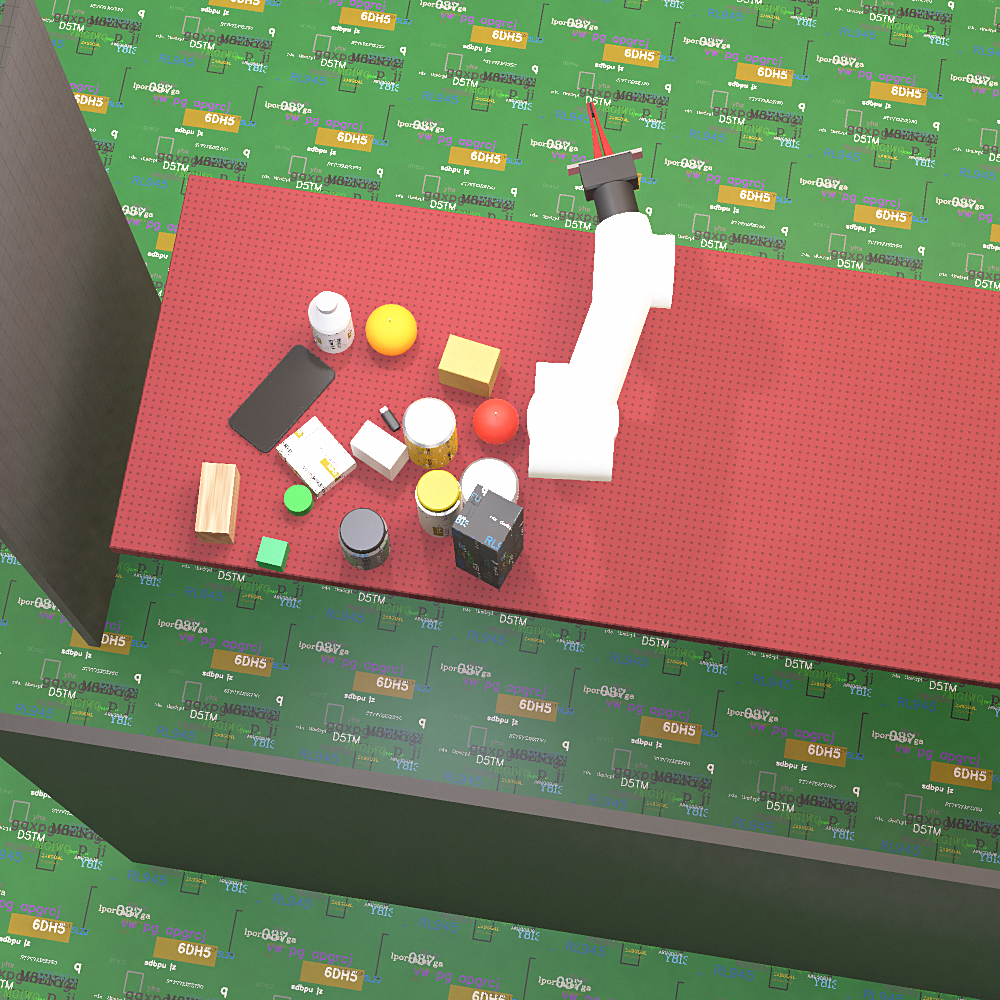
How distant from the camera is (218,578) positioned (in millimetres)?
4065

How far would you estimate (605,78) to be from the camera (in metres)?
4.317

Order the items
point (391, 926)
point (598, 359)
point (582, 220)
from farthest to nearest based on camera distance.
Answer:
point (582, 220) → point (391, 926) → point (598, 359)

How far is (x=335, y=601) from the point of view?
4.051m

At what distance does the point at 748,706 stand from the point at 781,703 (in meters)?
0.056

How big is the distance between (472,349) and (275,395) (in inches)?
11.62

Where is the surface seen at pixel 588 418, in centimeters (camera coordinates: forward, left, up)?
(306.4, -11.5, 10.6)

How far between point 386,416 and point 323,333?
0.150m

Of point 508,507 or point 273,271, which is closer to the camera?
point 508,507

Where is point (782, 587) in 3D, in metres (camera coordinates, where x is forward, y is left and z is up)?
(3.314, -0.398, -0.123)

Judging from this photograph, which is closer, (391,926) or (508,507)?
(508,507)

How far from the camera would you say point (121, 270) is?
3.767m

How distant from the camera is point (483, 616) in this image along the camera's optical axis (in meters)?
4.040

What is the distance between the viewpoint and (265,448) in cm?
337.1

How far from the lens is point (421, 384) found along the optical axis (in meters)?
3.404

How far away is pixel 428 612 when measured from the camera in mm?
4043

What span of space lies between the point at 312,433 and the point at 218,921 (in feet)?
3.224
